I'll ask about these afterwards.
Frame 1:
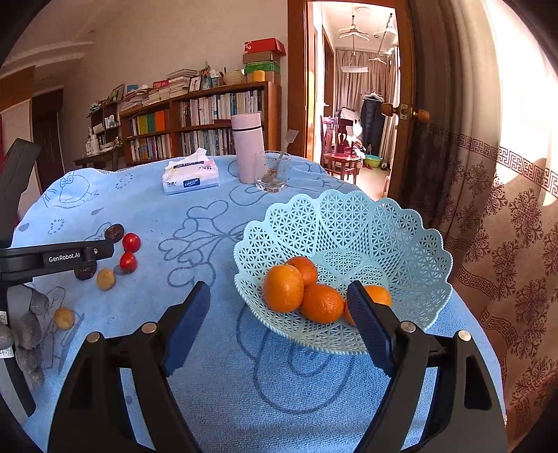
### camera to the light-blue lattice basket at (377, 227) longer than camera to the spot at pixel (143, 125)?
No.

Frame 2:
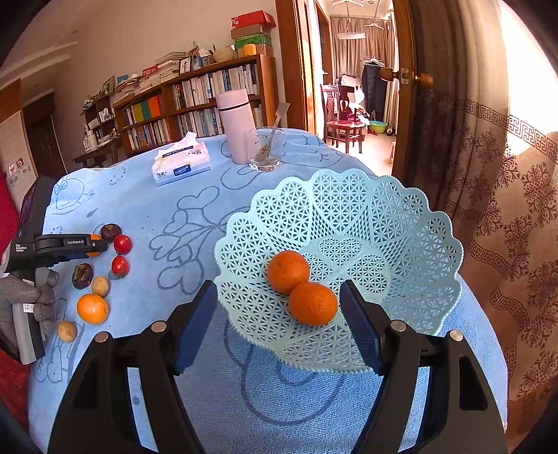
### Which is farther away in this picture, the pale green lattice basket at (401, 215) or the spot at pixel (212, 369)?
The pale green lattice basket at (401, 215).

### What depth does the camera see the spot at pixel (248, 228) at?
Approx. 21.9 cm.

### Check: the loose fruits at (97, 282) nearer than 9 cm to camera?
No.

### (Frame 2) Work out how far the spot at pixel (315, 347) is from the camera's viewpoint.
Approx. 13.5 cm.

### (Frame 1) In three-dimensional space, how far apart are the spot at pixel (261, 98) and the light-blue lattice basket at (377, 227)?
Approx. 125.0 cm.

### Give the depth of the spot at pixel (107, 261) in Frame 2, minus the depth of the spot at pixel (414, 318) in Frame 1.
10.4 cm.

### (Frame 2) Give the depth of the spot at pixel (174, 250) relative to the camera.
Approx. 25.2 cm.

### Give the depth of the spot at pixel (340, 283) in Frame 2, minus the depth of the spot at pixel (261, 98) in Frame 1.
-98.0 cm.

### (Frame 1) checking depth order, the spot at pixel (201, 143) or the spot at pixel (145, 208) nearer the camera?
The spot at pixel (145, 208).

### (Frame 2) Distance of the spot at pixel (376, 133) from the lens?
Approx. 347.1 cm.

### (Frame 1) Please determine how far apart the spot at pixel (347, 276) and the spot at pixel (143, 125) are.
Approx. 216.3 cm.

